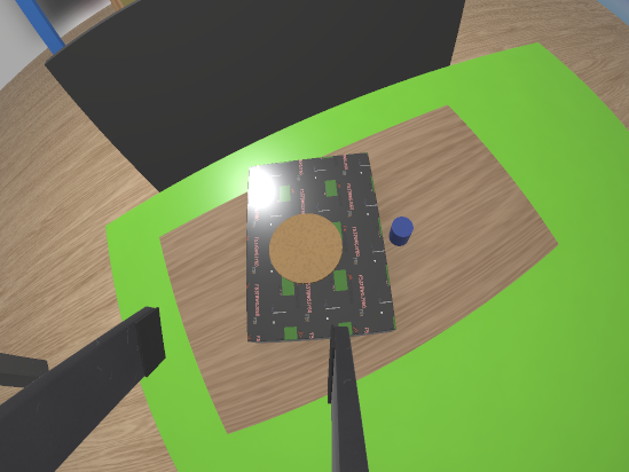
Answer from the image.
Q1. Do you think the box at (356, 268) or the point at (523, 191) is closer to the camera?
(a) the point at (523, 191)
(b) the box at (356, 268)
A1. (b) the box at (356, 268)

Q2. what is distance of the point at (368, 375) to the camera
(a) 31 in
(b) 13 in
(c) 9 in
(d) 20 in
A2. (b) 13 in

Q3. Given 8 in, is the coaster at (305, 249) nearer the camera than that?
(a) Yes
(b) No
A3. (b) No

Q4. Where along the depth axis is the cylinder at (400, 230), counting from the camera?
(a) 15 in
(b) 23 in
A4. (a) 15 in

Q5. Can you measure the coaster at (305, 249) to the point at (191, 140)?
(a) 3 in
(b) 6 in
(c) 12 in
(d) 23 in
A5. (d) 23 in

